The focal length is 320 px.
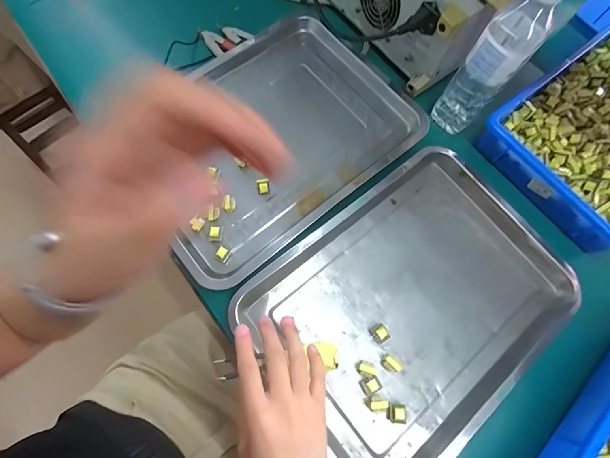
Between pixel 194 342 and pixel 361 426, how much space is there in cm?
28.5

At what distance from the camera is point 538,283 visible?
16.88 inches

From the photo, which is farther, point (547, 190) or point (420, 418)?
point (547, 190)

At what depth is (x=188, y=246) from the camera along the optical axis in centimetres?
41.3

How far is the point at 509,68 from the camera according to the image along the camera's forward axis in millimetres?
380

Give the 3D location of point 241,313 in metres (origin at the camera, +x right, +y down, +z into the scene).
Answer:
(-0.076, 0.102, 0.384)

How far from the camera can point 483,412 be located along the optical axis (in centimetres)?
35.5

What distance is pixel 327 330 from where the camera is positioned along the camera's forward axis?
0.396 metres

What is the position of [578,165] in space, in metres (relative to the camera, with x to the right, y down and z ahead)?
(0.376, -0.087, 0.443)

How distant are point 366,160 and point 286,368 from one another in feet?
0.958

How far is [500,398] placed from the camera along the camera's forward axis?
0.361m

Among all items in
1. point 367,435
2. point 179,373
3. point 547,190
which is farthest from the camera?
point 179,373

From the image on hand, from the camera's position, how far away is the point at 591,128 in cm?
46.1

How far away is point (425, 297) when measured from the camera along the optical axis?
16.53 inches

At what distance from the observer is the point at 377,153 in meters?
0.455

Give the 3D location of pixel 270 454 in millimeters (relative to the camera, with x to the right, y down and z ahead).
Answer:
(-28, 183, 257)

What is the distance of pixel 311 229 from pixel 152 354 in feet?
1.052

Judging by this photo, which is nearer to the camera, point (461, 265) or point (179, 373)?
point (461, 265)

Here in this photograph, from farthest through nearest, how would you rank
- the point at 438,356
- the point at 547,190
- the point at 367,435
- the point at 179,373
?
the point at 179,373 → the point at 547,190 → the point at 438,356 → the point at 367,435

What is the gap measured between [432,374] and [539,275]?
0.200 metres

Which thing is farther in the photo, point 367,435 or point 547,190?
point 547,190

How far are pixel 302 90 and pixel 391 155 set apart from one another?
0.180 meters

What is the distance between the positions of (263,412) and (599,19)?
0.805m
